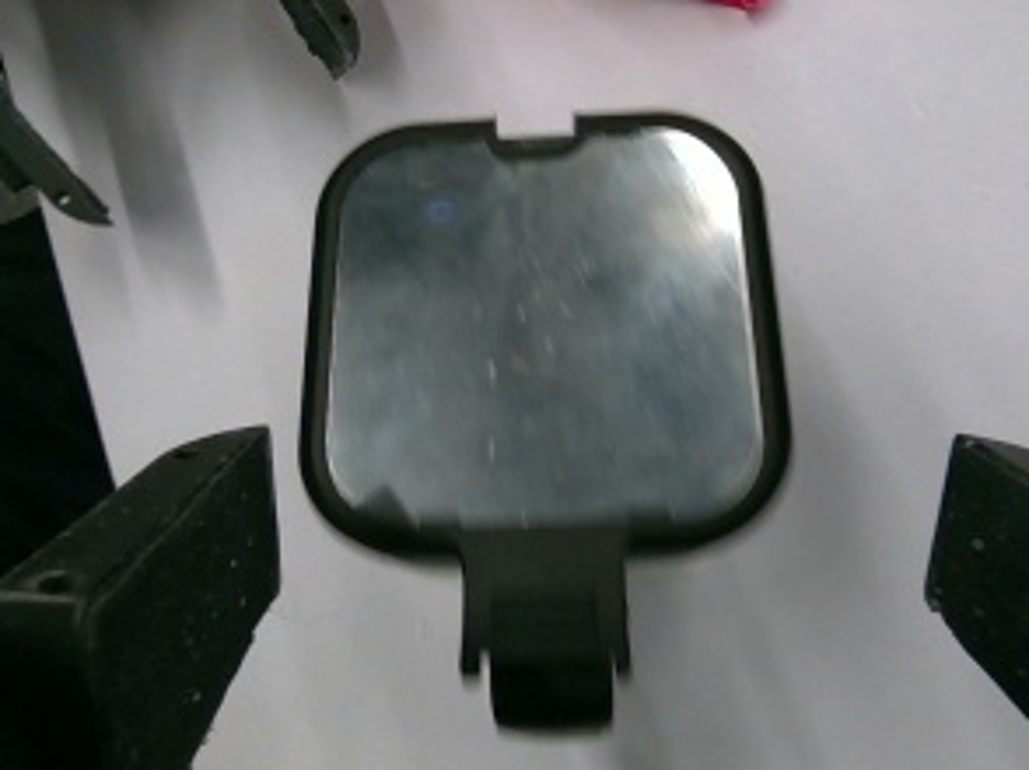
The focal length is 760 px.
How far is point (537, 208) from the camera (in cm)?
13.1
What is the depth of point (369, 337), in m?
0.125
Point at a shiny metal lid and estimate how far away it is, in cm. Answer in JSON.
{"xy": [540, 337], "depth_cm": 12.4}
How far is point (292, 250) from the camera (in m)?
0.223
